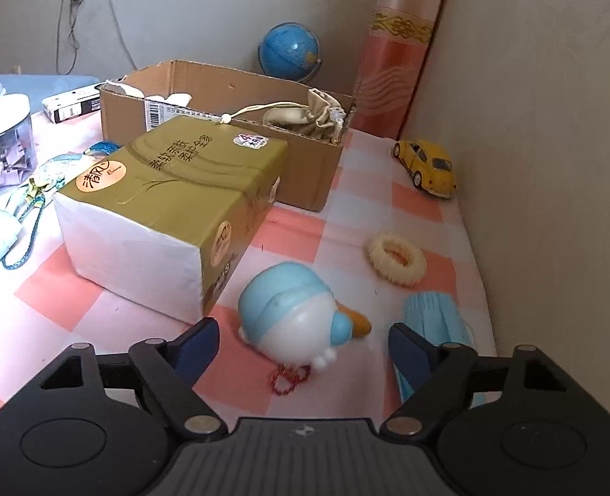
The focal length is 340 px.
the surface at (526, 11) observed depth (cm): 24.1
the surface at (251, 148) observed depth (cm): 21.1
the surface at (19, 346) observed depth (cm): 13.0
the surface at (473, 445) observed depth (cm): 4.7
the surface at (546, 200) observed depth (cm): 19.7
the surface at (41, 94) observed depth (cm): 60.5
